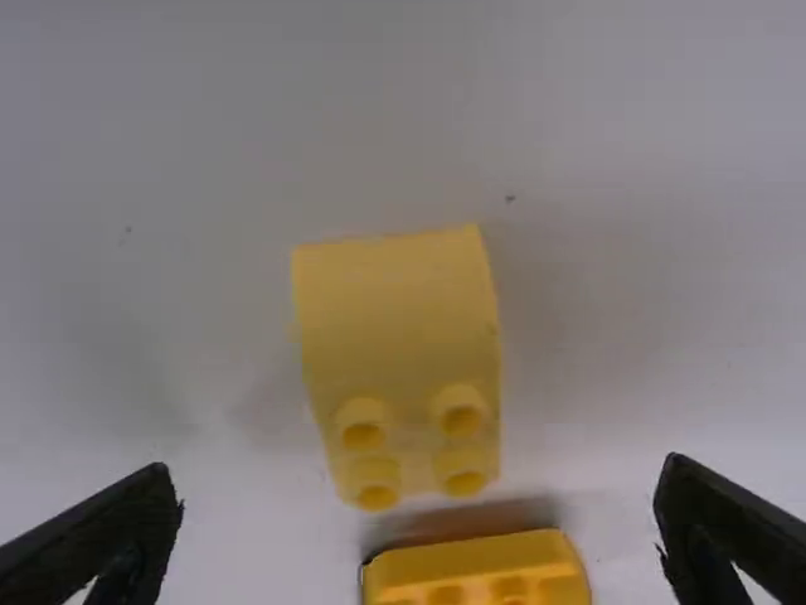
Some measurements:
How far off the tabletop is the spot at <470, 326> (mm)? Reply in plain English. The spot at <470, 326> is 16 mm above the tabletop.
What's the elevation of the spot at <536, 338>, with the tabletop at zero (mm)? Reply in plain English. The spot at <536, 338> is 0 mm above the tabletop.
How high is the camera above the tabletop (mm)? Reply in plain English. The lens's height over the tabletop is 78 mm.
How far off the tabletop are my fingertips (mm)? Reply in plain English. To bring its tips level with the tabletop, the hand must descend 20 mm.
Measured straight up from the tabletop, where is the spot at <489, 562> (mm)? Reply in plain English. Measured up from the tabletop, the spot at <489, 562> is at 18 mm.
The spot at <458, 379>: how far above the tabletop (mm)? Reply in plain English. Measured up from the tabletop, the spot at <458, 379> is at 19 mm.
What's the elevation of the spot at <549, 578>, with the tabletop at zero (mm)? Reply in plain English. Relative to the tabletop, the height of the spot at <549, 578> is 21 mm.
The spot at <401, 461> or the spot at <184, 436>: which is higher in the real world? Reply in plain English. The one that's higher is the spot at <401, 461>.
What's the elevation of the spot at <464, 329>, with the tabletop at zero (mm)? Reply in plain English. Measured up from the tabletop, the spot at <464, 329> is at 16 mm.
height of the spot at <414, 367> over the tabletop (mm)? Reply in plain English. Measured up from the tabletop, the spot at <414, 367> is at 19 mm.
